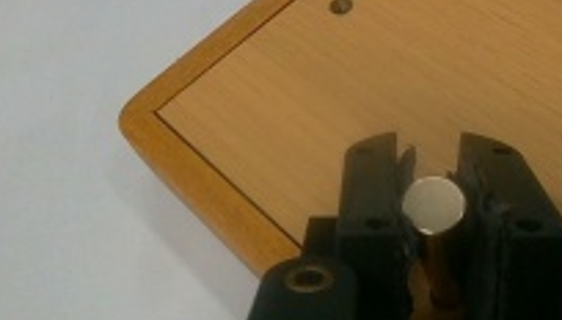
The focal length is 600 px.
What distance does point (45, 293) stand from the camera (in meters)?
0.150

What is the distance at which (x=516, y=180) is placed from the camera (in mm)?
82

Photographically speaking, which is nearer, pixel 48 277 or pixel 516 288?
pixel 516 288

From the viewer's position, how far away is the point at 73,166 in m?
0.169

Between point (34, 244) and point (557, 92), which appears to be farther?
point (34, 244)

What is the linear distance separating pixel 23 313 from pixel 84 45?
84 mm

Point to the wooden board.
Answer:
(557,37)

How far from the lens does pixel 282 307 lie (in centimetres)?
6.7

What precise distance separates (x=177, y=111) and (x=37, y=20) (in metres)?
0.080

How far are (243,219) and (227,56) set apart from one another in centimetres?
5.1

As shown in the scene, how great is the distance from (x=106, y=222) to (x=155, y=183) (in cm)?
1.5

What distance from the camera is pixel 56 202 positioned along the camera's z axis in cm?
16.3

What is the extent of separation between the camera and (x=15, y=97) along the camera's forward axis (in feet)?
0.616

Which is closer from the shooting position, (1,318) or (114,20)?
(1,318)

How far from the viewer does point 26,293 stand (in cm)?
15.1

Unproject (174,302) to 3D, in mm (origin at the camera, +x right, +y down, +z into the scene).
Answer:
(-23, 32, 140)

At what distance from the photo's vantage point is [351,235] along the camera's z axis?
0.075 m

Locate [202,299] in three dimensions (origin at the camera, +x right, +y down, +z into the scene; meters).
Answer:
(-0.017, 0.031, 0.139)
